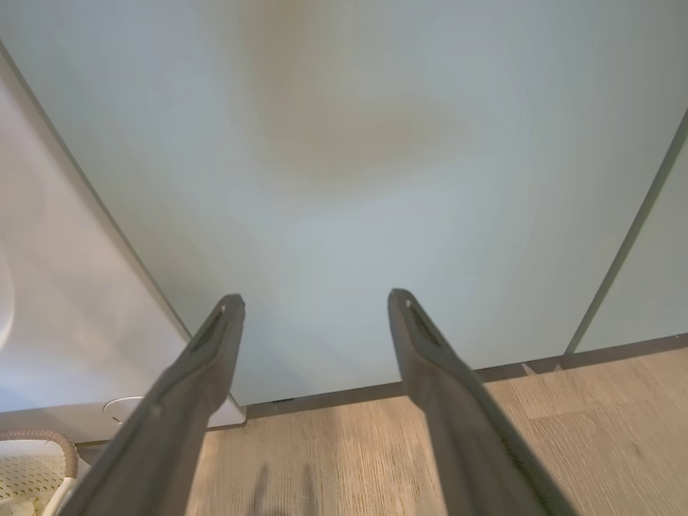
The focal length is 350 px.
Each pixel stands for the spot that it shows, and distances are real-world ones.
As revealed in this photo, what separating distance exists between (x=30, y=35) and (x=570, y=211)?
375 millimetres

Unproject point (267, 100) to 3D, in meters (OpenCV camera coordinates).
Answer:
(-0.045, -0.092, 0.202)

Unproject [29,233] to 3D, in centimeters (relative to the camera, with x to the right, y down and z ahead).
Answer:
(-23.1, -1.8, 23.6)

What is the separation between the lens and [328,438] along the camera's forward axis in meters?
0.486

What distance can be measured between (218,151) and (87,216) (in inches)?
4.40

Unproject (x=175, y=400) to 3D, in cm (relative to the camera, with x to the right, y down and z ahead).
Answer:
(-3.4, 2.9, 6.9)

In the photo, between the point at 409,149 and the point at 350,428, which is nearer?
the point at 409,149

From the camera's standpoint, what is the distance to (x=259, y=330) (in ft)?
1.123

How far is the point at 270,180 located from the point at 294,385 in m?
0.279

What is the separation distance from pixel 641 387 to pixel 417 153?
509 mm

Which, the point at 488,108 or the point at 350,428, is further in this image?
the point at 350,428

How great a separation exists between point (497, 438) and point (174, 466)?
0.197 ft

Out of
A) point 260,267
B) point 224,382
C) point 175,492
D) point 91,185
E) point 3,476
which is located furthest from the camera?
point 3,476

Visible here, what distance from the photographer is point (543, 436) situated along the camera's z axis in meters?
0.464

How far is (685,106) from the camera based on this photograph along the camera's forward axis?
0.798 ft

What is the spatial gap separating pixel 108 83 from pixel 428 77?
182mm

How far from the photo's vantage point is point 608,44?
0.210 m

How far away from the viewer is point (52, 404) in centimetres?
39.3

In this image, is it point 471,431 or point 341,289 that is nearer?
point 471,431

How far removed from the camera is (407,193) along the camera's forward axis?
260mm

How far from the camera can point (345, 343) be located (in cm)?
37.5

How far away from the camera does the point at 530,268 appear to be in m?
0.331

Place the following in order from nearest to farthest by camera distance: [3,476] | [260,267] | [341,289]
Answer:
[260,267]
[341,289]
[3,476]
